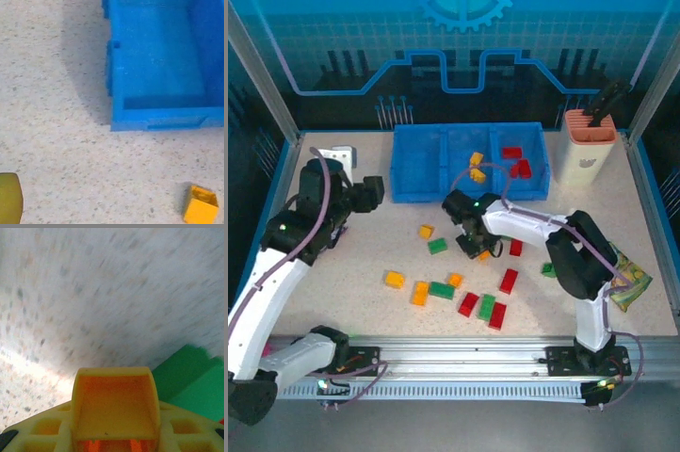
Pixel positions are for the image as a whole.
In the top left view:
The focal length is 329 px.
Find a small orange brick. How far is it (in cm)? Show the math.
Pixel: (200, 206)
Edges: (185, 202), (217, 213)
Span in the image = √((217 − 185)² + (213 − 202)²) = 34 px
Physical span ≈ 3.6 cm
Depth = focal length × physical span ÷ span in the image = 329 × 3.6 ÷ 34 = 34.8 cm
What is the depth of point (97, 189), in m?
0.381
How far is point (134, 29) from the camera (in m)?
0.510
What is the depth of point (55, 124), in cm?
41.7
